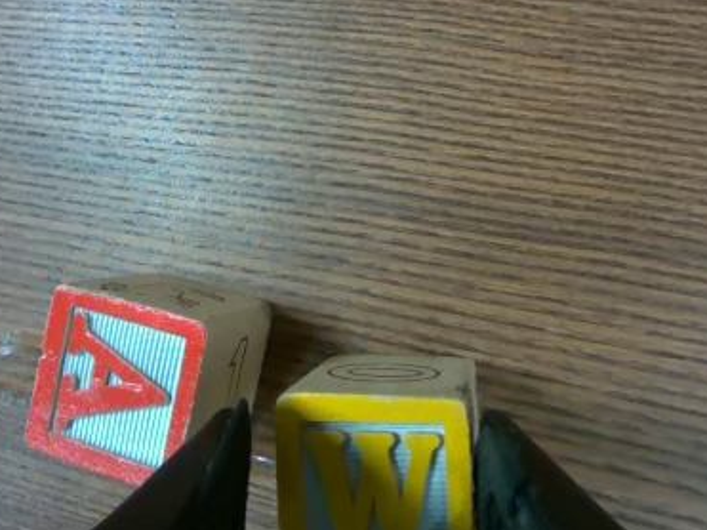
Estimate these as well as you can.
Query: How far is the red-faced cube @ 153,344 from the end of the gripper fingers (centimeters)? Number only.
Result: 3.7
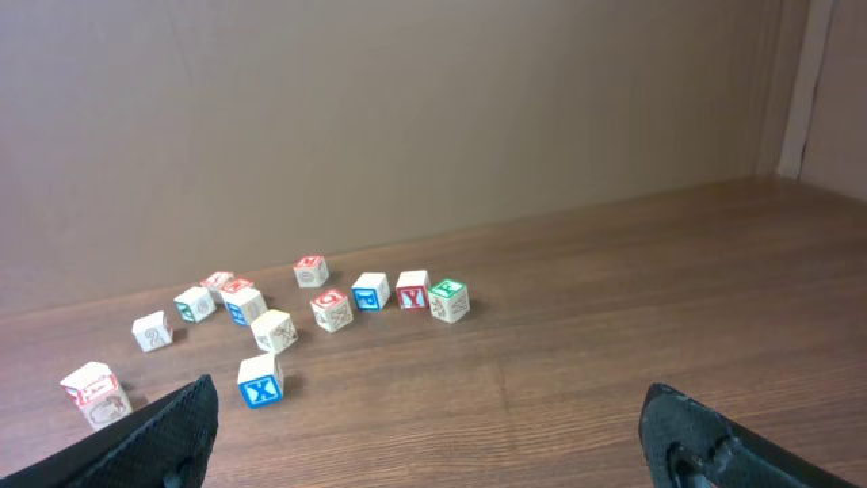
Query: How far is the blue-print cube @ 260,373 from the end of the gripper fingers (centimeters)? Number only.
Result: 31.6
